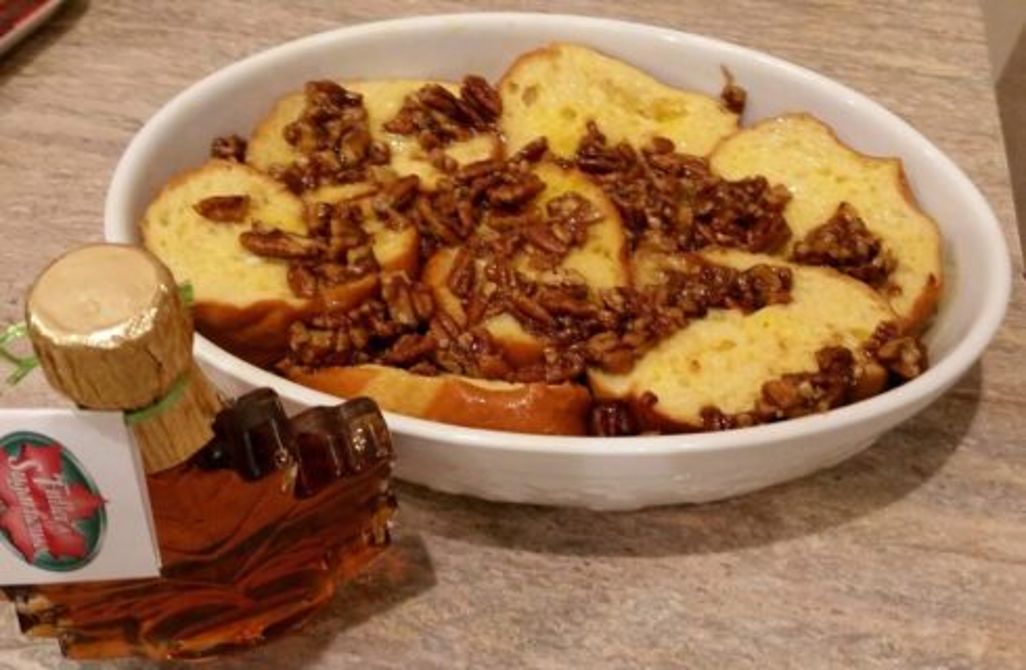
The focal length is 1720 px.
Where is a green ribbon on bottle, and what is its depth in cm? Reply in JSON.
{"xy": [160, 403], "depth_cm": 43.3}
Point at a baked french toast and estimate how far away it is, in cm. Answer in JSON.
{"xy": [558, 252], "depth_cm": 57.8}
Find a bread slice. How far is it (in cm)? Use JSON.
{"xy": [461, 398], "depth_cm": 52.0}
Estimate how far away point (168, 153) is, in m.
0.604
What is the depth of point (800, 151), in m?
0.620
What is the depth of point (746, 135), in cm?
62.6
